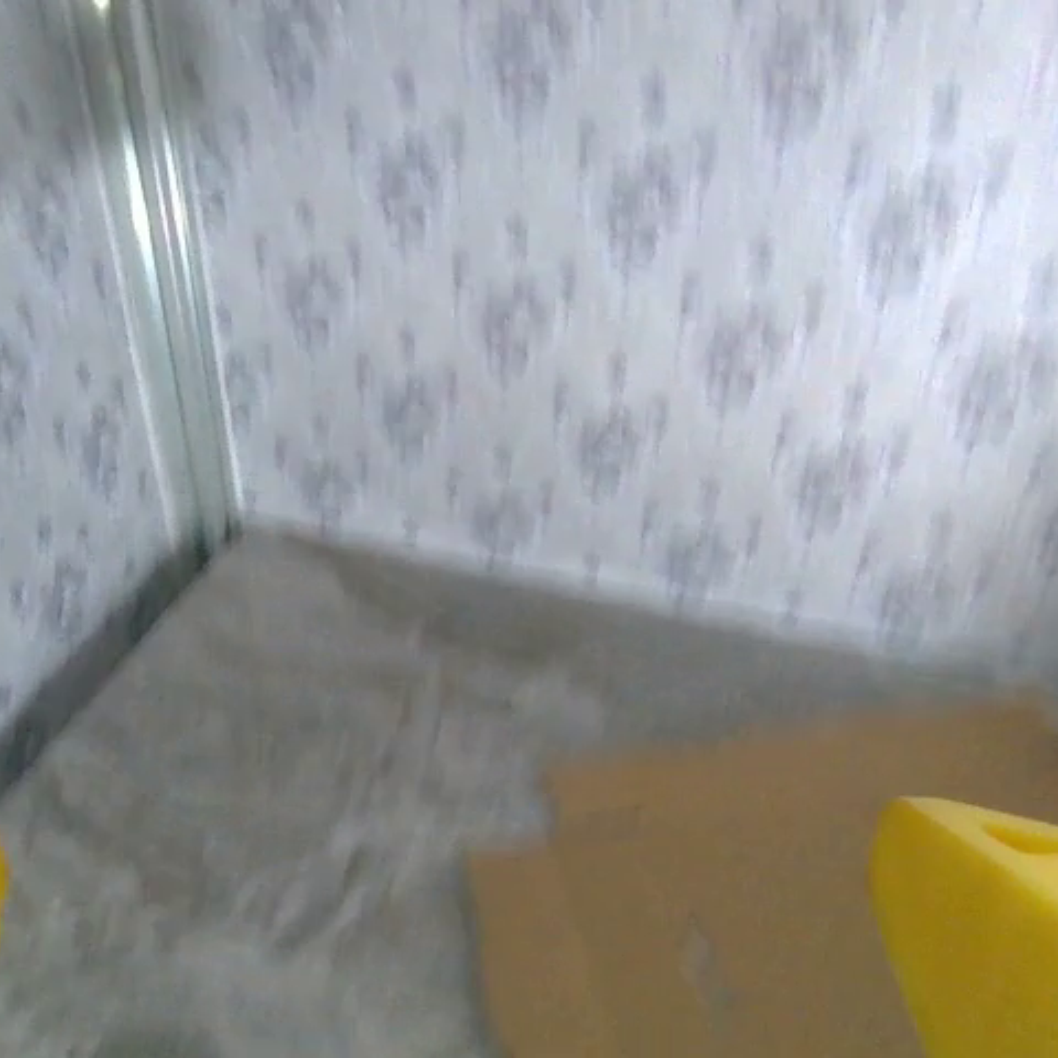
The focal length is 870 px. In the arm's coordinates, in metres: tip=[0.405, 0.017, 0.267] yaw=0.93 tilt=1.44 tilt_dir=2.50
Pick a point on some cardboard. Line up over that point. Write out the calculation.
Cardboard: pixel (693, 915)
Where the gripper would land: below the image
Error right in the image ≈ 0.115 m
Error up in the image ≈ 0.155 m
Image right, in the arm's axes = (cos(yaw), sin(yaw)) = (cos(0.93), sin(0.93)) = (0.598, 0.802)
Image up, in the arm's axes = (-sin(yaw), cos(yaw)) = (-0.802, 0.598)
Move = error right × image right + error up × image up = 0.115 × (0.598, 0.802) + 0.155 × (-0.802, 0.598) = (-0.056, 0.185) m
New position = tip + move = (0.405, 0.017) + (-0.056, 0.185) = (0.349, 0.202) m
Distance to move = √((-0.056)² + 0.185²) = 0.193 m
Lined up before moving (within 0.02 m)? 0.193 ≥ 0.02, so no
